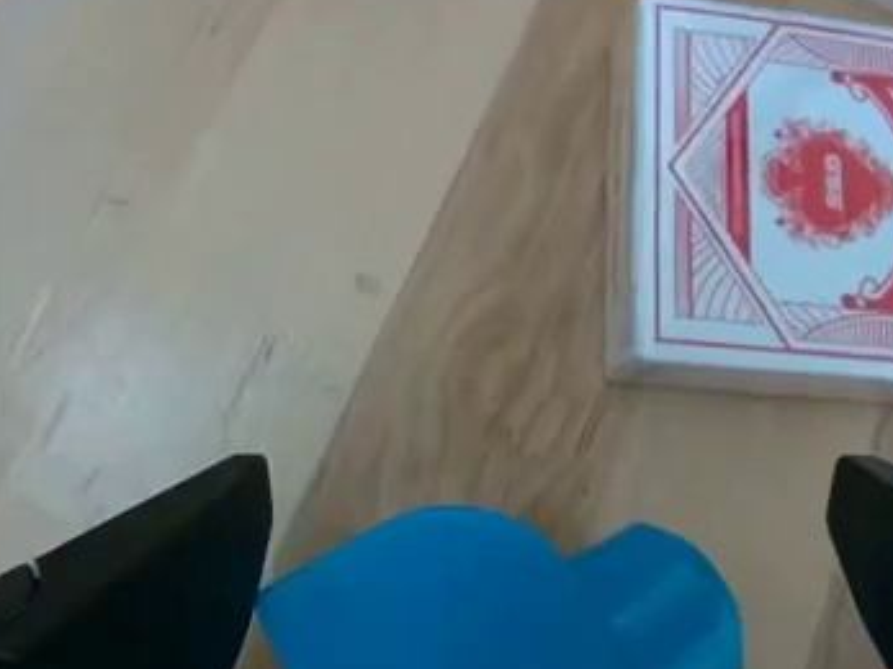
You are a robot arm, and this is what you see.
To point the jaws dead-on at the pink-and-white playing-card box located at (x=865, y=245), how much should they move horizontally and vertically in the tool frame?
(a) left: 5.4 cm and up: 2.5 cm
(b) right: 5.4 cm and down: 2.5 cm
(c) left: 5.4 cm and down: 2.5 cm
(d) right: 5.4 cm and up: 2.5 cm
(d) right: 5.4 cm and up: 2.5 cm
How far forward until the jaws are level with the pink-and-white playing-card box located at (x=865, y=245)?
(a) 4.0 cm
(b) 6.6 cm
(a) 4.0 cm
